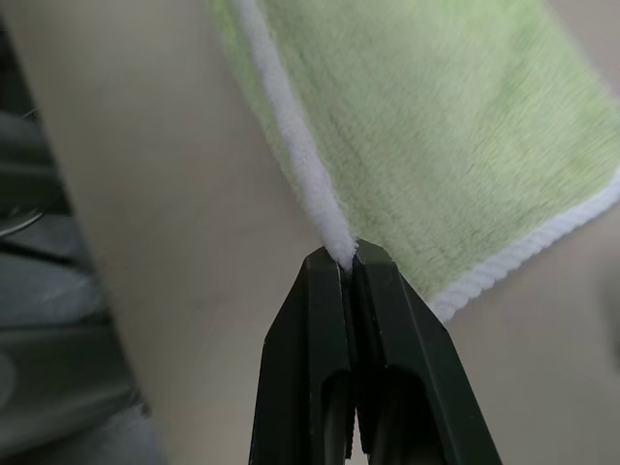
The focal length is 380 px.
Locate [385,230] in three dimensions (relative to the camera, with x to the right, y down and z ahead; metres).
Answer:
(0.025, -0.001, 0.120)

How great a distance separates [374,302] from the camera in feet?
0.218

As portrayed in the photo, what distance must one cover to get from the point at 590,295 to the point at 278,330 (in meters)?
0.151

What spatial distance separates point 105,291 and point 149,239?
2.8 cm

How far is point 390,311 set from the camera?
0.215 ft

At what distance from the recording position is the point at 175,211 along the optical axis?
0.170m

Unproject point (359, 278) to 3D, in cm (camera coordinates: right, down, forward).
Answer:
(1.1, 0.9, 7.5)

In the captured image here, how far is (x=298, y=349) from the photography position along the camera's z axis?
0.205ft

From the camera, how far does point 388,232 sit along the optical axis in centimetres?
12.0

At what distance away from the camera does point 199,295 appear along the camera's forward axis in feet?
0.525

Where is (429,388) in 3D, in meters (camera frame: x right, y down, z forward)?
(0.018, 0.023, 0.056)

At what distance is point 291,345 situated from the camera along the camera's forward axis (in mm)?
63

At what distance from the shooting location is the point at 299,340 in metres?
0.064

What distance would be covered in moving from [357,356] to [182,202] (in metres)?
0.128

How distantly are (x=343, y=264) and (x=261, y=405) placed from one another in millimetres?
34

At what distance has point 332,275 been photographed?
7.3cm

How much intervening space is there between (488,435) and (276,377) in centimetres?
3.2
